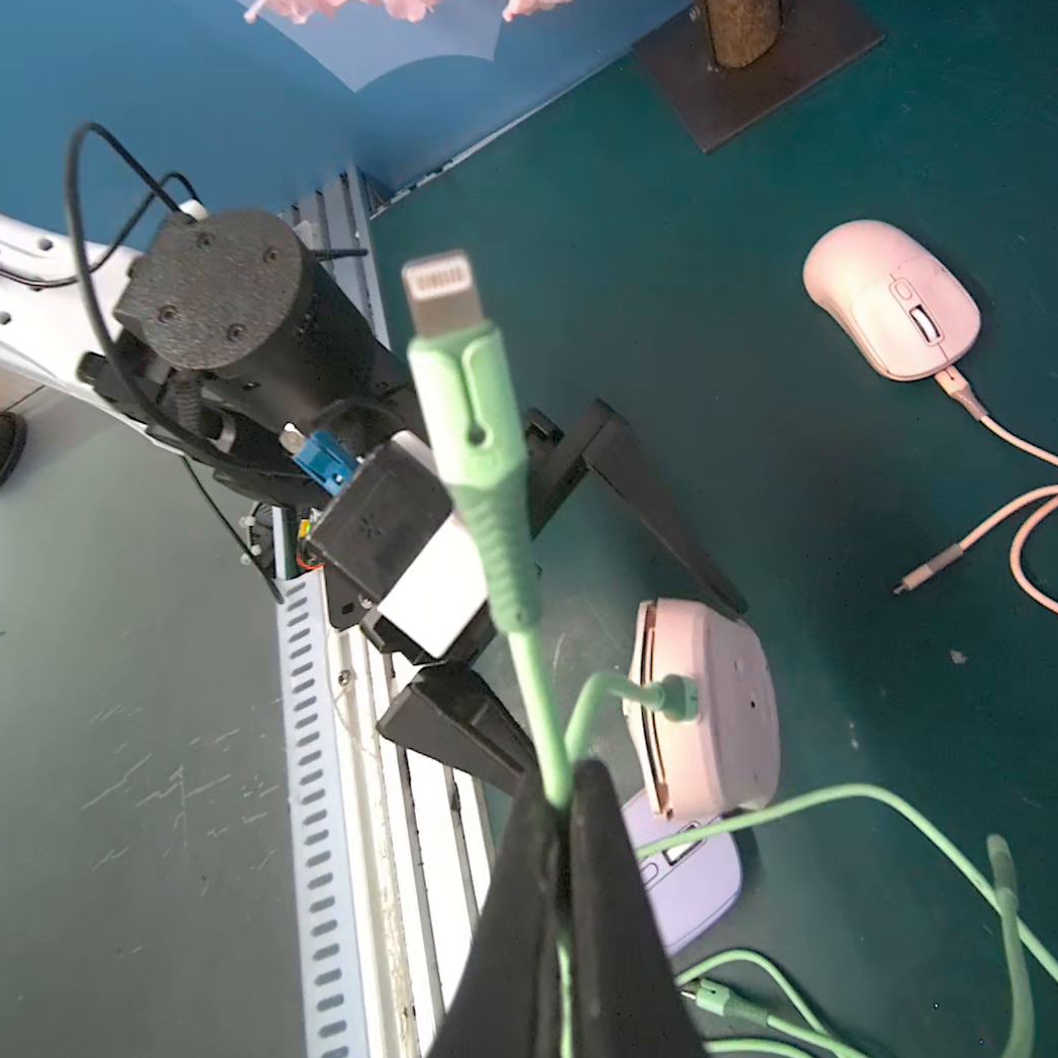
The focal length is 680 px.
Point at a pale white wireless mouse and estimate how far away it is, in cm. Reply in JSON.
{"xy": [882, 286], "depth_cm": 38.4}
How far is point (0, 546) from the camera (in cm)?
67.3
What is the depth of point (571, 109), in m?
0.595
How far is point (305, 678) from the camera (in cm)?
47.4
